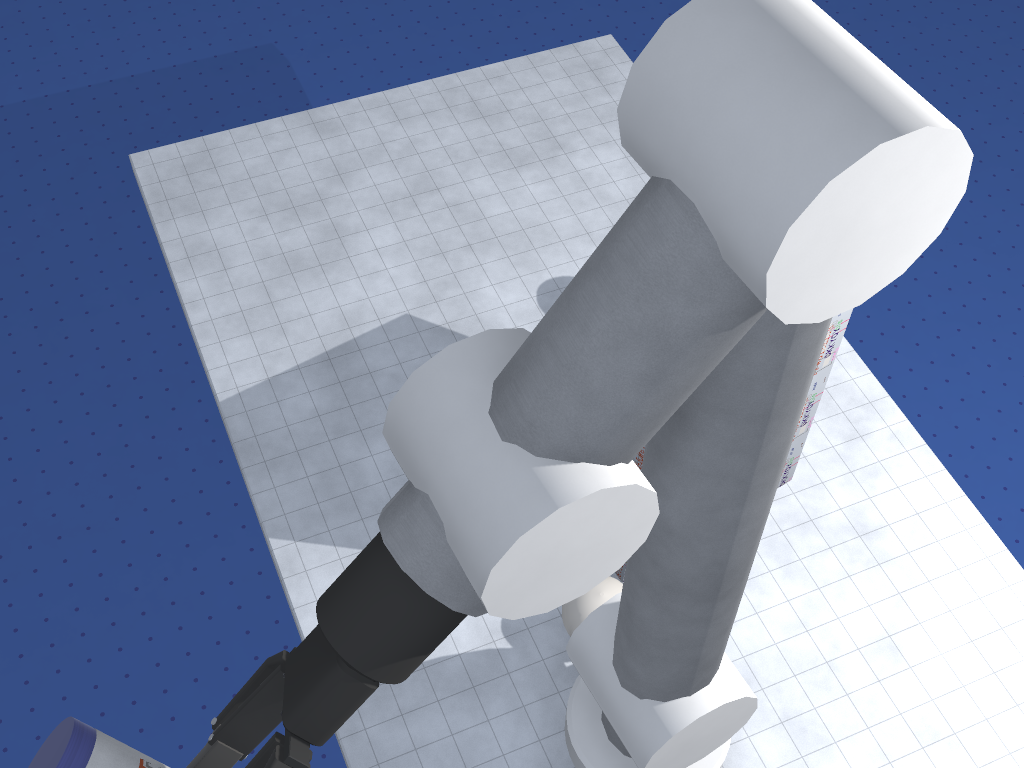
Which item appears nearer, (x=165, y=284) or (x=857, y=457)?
(x=857, y=457)

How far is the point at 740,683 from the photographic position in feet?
3.15

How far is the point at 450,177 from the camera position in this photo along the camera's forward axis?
1.51 meters

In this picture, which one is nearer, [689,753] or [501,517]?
[501,517]

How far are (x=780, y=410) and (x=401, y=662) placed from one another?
0.24 meters

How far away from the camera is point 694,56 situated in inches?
21.00

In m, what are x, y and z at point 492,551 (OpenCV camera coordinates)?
(-0.010, 0.082, 0.613)

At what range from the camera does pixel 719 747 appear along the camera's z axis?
1.04 meters

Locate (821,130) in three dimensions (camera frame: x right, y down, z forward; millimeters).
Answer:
(122, -100, 495)

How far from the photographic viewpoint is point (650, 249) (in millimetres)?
562

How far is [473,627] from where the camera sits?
1143mm

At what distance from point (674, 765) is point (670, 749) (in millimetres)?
46

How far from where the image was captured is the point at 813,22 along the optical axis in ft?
1.75

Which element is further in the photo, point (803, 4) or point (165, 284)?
point (165, 284)

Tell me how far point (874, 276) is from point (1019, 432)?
1.80 m

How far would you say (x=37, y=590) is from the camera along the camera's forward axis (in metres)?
1.97

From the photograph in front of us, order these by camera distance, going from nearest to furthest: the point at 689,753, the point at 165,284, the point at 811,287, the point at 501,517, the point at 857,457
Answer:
the point at 811,287 < the point at 501,517 < the point at 689,753 < the point at 857,457 < the point at 165,284

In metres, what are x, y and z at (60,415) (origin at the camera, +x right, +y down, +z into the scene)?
(-0.784, 0.055, 2.176)

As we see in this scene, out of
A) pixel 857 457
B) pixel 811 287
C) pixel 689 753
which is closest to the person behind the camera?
pixel 811 287

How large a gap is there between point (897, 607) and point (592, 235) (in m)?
0.55

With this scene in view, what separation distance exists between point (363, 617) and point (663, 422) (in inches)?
7.67

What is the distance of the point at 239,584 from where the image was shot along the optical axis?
1981 millimetres
